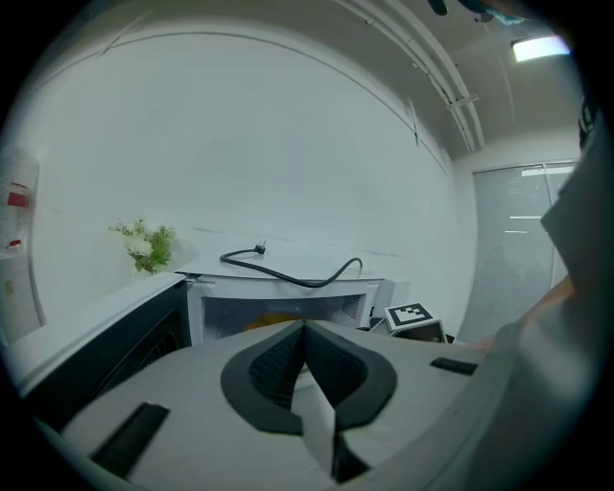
**Estimate how far from the lens the spot at pixel (338, 120) is. In mm, please.**
610 mm

**Next: the spot at pixel (421, 205) or the spot at pixel (395, 213), which is closer to the camera?**
the spot at pixel (395, 213)

**Depth of the spot at pixel (325, 281) from the viewer, in mm?**
213 mm

**Give the depth of the spot at pixel (349, 119) relative to the camera. In mm, please.**
643 mm

